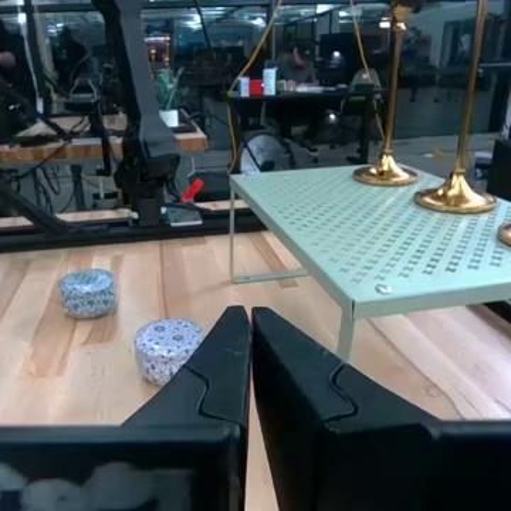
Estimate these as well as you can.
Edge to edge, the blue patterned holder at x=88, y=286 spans 5.7 centimetres.
